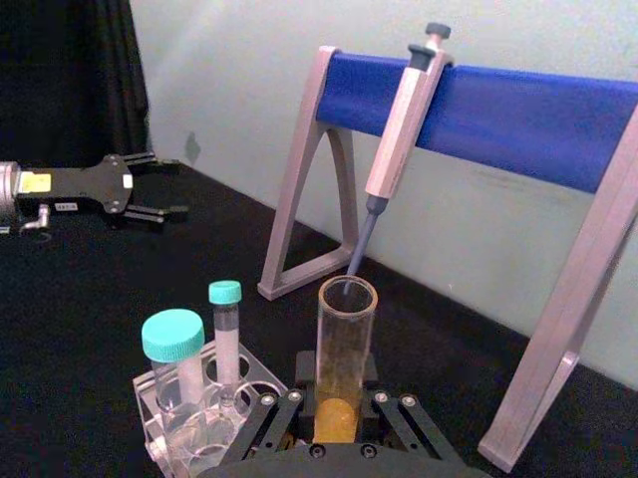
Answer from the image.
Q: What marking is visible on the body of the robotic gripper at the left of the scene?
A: A yellow label is visible on it.
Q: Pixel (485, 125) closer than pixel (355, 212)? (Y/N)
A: Y.
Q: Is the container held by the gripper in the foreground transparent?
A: Yes, the container held by the gripper is transparent.
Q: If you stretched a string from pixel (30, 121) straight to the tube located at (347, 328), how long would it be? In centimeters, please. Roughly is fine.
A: 99 cm.
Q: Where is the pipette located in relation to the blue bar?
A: The pipette is hanging on the blue bar of the stand.
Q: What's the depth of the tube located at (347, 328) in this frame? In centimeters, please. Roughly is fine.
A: 11 cm.
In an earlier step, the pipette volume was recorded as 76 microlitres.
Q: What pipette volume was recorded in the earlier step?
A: 76 microlitres
